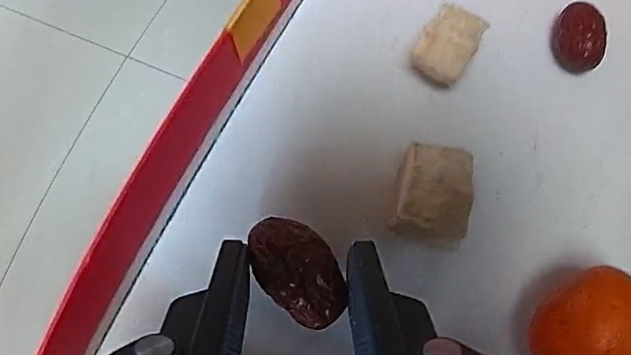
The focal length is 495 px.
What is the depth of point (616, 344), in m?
0.093
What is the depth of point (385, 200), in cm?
14.0
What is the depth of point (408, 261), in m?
0.133
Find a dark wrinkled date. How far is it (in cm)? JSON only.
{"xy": [298, 284], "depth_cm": 11.2}
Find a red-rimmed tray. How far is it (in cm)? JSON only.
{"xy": [172, 134], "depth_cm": 12.7}
